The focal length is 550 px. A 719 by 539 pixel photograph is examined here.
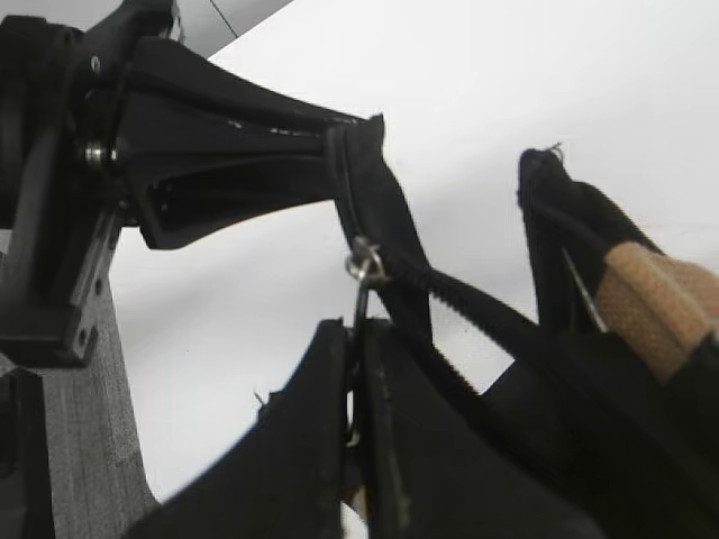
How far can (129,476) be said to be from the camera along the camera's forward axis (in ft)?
4.032

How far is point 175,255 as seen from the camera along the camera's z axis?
46.3 cm

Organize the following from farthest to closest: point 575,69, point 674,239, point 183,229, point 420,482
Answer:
point 575,69, point 674,239, point 183,229, point 420,482

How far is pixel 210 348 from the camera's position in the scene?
40.2 centimetres

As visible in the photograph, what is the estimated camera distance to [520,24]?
415 millimetres

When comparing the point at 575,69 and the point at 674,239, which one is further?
the point at 575,69

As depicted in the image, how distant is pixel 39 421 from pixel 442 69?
41.4 cm

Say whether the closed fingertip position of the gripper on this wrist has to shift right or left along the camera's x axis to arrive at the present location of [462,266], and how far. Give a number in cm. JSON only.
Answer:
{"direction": "right", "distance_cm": 6.4}

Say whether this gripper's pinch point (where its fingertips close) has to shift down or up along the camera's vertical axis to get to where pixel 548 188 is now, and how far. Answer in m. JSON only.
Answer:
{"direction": "up", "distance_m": 0.039}

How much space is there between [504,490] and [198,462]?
0.344m

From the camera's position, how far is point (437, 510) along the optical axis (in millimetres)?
58

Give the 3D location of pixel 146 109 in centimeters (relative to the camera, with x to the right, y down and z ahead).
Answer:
(-6.6, -4.3, 16.9)

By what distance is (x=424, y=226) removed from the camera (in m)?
0.371

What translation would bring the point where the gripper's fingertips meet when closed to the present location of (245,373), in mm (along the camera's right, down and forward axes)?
(-79, 60, 258)

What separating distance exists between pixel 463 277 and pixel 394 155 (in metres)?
0.117

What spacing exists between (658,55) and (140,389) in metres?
0.425

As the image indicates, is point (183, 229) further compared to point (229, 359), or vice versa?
point (229, 359)

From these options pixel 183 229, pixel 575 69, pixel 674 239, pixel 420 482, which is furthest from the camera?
pixel 575 69

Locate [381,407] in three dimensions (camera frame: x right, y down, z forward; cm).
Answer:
(0.3, 2.4, 8.4)

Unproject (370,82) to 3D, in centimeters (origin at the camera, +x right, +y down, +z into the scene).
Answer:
(0.7, -13.8, 45.7)

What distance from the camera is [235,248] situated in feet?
1.431

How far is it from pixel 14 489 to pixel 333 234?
28.5 centimetres

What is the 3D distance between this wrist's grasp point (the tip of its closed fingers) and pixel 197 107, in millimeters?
99

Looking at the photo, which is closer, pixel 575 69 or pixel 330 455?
pixel 330 455

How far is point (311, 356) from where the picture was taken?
0.099 m

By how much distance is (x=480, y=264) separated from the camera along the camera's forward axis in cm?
34.1

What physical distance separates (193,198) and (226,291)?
0.244 m
